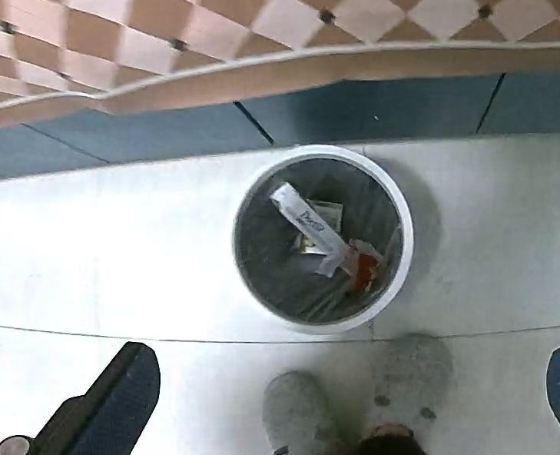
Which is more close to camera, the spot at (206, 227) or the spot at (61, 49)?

the spot at (61, 49)

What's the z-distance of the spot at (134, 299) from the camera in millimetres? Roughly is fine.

912 millimeters

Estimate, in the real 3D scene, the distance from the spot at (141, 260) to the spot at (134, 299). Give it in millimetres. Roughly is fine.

78 millimeters

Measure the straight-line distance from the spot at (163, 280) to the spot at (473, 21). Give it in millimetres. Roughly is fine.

746 millimeters

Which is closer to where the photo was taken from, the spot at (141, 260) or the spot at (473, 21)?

the spot at (473, 21)

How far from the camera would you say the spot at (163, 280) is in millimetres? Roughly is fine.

899 millimeters

